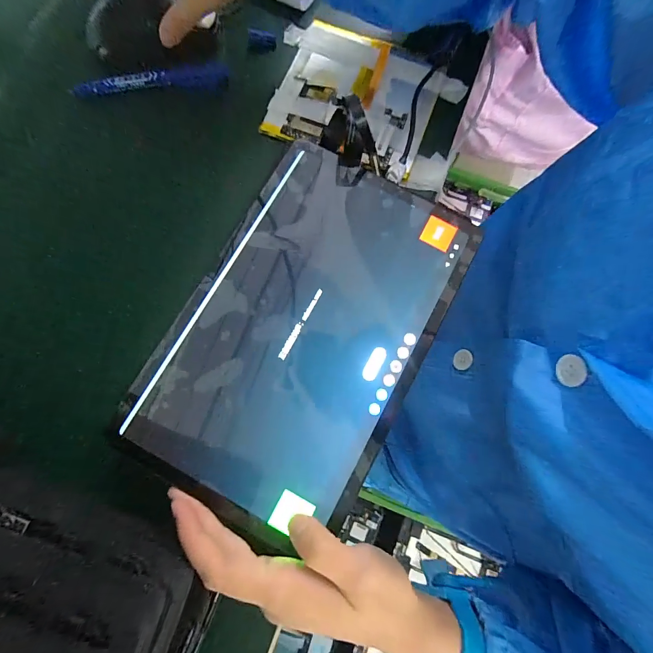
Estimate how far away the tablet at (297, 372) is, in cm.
22.1
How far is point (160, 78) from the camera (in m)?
0.280
